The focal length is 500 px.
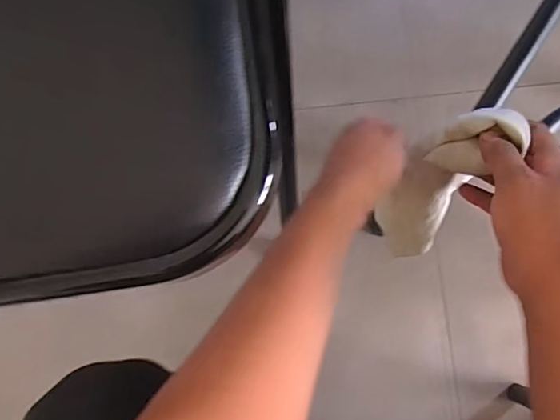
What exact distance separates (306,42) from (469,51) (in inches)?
9.12

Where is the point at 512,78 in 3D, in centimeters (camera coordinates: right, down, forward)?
(21.8, -12.3, 45.7)

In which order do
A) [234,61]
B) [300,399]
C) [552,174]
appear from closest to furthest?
[234,61]
[300,399]
[552,174]

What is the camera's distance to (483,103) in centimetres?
47.0

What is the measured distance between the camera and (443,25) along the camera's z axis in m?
0.699

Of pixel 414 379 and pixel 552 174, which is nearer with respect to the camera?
pixel 552 174

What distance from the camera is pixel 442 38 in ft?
2.287

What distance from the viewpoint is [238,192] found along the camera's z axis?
0.243 metres

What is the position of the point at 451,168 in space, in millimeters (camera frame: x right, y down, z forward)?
(145, -35, 414)

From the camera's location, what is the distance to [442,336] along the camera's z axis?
0.666 metres

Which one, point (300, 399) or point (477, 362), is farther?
point (477, 362)

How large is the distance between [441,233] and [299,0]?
1.181ft

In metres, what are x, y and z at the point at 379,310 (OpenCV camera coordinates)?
(0.138, 0.137, 0.677)

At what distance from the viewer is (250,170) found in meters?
0.245

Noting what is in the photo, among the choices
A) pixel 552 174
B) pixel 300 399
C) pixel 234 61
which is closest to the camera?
pixel 234 61

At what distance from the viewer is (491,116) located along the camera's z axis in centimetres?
39.0

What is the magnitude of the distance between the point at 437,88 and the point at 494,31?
0.370ft

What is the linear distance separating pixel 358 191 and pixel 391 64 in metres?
0.398

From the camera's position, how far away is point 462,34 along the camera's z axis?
695 millimetres

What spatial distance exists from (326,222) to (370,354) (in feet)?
1.331

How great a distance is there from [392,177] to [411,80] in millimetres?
349

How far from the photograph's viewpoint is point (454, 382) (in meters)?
0.660
